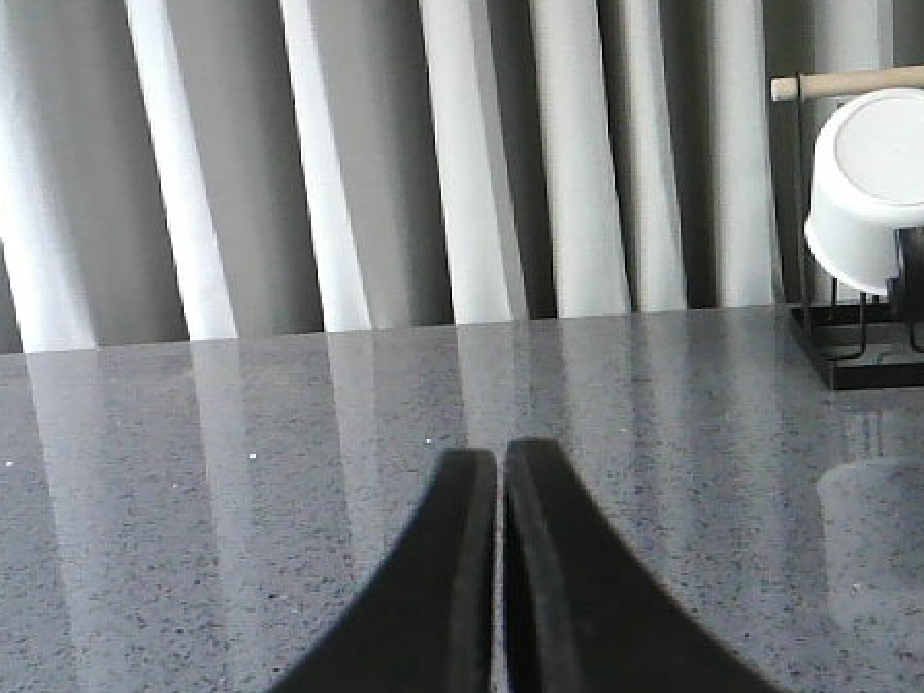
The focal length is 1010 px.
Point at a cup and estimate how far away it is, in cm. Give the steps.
Position in the image: (902, 153)
Endpoints: (870, 293), (917, 90)
Apparent size = sqrt((917 - 870)^2 + (293 - 90)^2) = 208 px
Physical size ≈ 11.9 cm
Distance from the camera = focal length * physical size / apparent size = 1010 * 11.9 / 208 = 57.8 cm
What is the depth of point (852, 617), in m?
0.37
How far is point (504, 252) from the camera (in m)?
0.81
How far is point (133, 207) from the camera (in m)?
0.86
